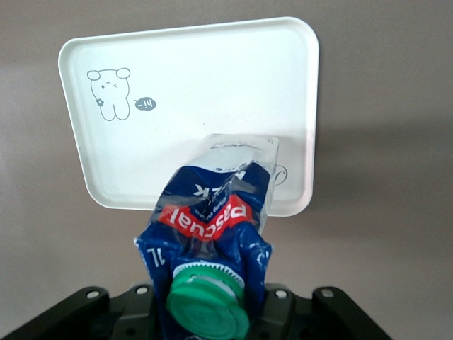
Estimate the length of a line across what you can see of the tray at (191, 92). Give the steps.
Real span ~ 31.2 cm
Edges: (69, 116), (316, 116)
Span in pixels = 316 - 69 = 247 px
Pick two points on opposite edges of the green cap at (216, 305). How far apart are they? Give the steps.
Real span ~ 3.4 cm
Edges: (171, 287), (248, 318)
Span in pixels = sqrt((248 - 171)**2 + (318 - 287)**2) = 83 px
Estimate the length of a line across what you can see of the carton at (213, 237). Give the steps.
Real span ~ 5.4 cm
Edges: (141, 233), (266, 241)
Span in pixels = sqrt((266 - 141)**2 + (241 - 233)**2) = 125 px
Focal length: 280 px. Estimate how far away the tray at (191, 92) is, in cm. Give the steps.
Distance from the camera = focal length * real span / span in pixels = 280 * 31.2 / 247 = 35.4 cm
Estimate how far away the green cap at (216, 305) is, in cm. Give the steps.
Distance from the camera = focal length * real span / span in pixels = 280 * 3.4 / 83 = 11.5 cm
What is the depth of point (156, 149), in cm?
35.9
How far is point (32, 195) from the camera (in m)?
0.431
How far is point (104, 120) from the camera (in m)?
0.360
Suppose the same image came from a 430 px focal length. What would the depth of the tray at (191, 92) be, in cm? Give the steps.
Distance from the camera = focal length * real span / span in pixels = 430 * 31.2 / 247 = 54.3 cm
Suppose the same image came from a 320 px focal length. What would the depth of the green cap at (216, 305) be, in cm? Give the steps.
Distance from the camera = focal length * real span / span in pixels = 320 * 3.4 / 83 = 13.1 cm
